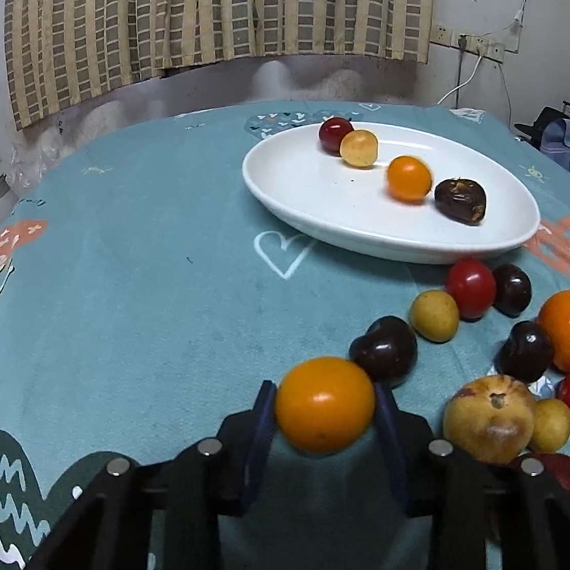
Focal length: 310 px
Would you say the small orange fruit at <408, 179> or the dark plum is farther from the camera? small orange fruit
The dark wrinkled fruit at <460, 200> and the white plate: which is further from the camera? white plate
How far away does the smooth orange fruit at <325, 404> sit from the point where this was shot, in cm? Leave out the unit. 9.9
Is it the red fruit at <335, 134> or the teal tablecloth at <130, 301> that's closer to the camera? teal tablecloth
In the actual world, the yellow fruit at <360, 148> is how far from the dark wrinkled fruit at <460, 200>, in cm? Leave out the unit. 11.3
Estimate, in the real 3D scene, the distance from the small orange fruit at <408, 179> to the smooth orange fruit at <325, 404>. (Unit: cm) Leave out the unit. 19.2
